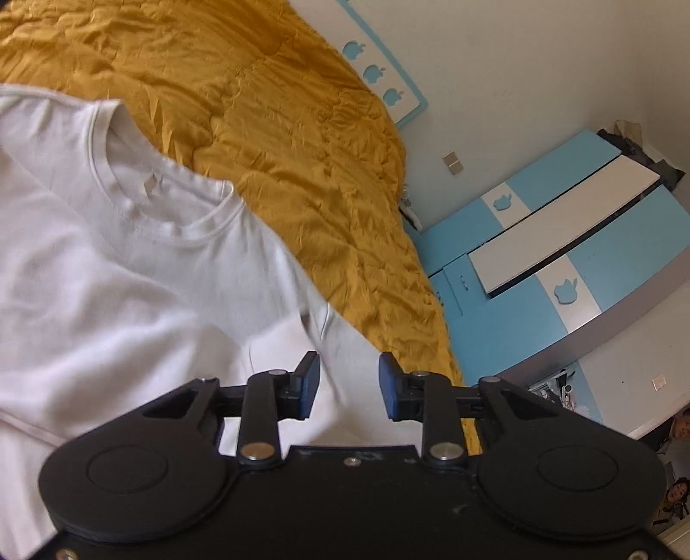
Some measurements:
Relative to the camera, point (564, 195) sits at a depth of 1.66 metres.
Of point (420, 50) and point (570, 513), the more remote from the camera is point (420, 50).
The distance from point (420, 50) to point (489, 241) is 1.23 metres.
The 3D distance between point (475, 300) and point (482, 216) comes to 0.63 metres.
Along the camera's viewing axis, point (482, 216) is 2.04 metres out.
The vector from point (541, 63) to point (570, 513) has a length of 2.25 metres.
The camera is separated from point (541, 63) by 1.42 metres.
